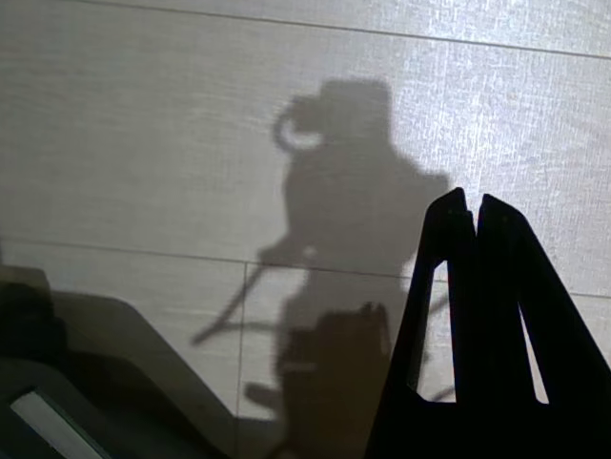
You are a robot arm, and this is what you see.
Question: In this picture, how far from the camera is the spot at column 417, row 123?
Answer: 0.490 meters from the camera.

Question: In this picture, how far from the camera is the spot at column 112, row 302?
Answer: 0.557 meters from the camera.

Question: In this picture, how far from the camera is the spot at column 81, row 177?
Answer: 0.545 meters from the camera.

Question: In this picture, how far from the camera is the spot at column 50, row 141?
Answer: 0.544 meters from the camera.

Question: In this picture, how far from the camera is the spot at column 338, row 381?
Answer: 0.534 meters from the camera.

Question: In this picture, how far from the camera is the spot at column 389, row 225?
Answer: 0.506 meters from the camera.

